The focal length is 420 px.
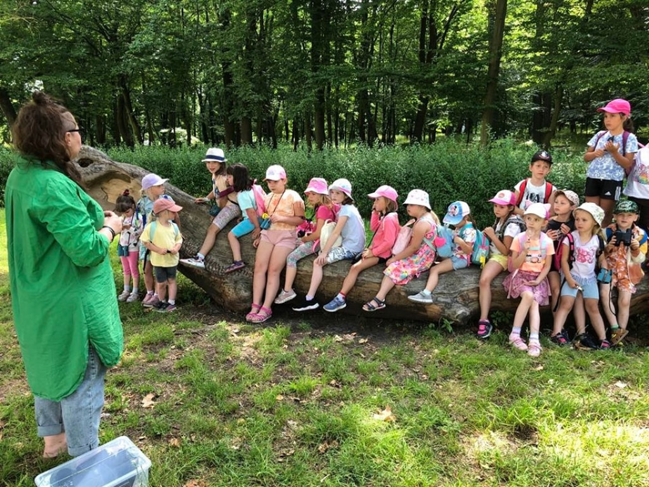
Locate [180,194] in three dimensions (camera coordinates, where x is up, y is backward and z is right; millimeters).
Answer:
(702, -6051, -2077)

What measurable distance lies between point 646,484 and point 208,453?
2.72 m

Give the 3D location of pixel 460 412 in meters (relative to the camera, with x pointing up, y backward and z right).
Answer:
(-1.29, -3.20, 1.04)

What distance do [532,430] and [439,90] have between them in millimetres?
12079

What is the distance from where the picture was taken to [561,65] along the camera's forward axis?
35.4ft

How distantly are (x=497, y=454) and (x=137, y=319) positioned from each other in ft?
13.6

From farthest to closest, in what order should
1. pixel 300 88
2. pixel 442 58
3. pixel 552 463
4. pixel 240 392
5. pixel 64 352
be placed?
pixel 300 88
pixel 442 58
pixel 240 392
pixel 552 463
pixel 64 352

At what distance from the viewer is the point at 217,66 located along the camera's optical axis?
18.0 metres

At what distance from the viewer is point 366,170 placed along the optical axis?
31.8 feet

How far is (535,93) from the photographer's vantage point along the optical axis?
57.6ft

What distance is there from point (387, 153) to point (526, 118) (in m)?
20.7

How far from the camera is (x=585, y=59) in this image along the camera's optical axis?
34.5ft

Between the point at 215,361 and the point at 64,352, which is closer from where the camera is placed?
the point at 64,352

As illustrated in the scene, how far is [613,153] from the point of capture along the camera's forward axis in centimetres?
453

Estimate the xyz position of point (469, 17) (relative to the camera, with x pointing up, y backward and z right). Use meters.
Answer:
(10.59, -19.59, 6.79)

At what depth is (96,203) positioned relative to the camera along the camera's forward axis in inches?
88.2

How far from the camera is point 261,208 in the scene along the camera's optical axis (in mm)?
5363

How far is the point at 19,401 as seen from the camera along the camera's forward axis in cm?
346

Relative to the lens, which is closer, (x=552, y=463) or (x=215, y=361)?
(x=552, y=463)

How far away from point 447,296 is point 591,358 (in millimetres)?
1418

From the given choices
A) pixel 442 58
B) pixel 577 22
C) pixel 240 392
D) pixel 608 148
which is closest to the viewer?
pixel 240 392

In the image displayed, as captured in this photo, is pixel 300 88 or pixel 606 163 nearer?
pixel 606 163

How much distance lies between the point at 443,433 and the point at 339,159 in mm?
8185
